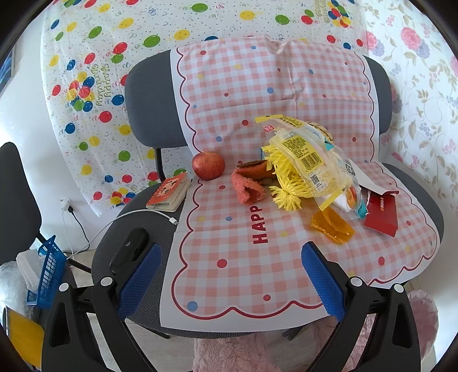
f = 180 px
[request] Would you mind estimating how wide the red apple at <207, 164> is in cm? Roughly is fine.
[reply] ~8 centimeters
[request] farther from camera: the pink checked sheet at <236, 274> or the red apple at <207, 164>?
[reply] the red apple
